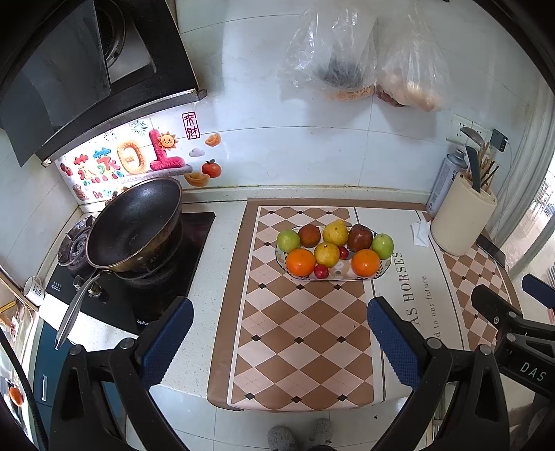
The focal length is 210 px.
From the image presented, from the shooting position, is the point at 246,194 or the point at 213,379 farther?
the point at 246,194

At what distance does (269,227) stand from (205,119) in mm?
344

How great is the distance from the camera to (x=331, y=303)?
1.396 ft

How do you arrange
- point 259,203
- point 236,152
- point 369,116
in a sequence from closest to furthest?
point 369,116 < point 236,152 < point 259,203

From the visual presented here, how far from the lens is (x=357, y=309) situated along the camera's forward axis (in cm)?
41.0

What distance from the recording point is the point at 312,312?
1.360ft

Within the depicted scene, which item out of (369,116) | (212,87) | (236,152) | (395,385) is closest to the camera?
(395,385)

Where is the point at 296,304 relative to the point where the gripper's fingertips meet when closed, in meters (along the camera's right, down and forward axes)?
(0.035, 0.110, 0.298)

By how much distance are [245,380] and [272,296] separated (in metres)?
0.189

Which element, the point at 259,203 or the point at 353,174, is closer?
the point at 353,174

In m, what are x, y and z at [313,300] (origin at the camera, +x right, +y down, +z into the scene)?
(0.072, 0.137, 0.433)

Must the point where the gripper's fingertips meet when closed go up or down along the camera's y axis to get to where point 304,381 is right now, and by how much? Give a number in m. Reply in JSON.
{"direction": "down", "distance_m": 0.231}

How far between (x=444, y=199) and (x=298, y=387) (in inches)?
23.86

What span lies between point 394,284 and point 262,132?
500 mm

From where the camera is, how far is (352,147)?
52.1 cm

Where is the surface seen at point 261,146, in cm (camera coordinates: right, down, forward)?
(-4.8, -23.9, 54.0)

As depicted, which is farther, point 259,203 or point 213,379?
point 259,203

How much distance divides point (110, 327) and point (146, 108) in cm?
54.4

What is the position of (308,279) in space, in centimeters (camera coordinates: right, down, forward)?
(6.2, 9.1, 43.6)

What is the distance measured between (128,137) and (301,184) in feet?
1.901

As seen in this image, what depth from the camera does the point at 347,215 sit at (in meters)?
0.600

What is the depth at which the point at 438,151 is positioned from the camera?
477 mm

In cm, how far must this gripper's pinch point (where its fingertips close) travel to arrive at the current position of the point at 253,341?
30.7

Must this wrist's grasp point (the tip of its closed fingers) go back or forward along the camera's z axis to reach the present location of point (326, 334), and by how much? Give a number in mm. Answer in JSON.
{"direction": "forward", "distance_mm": 249}

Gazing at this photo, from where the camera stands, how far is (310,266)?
436 millimetres

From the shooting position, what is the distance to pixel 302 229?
1.619 feet

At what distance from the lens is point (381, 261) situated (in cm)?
46.7
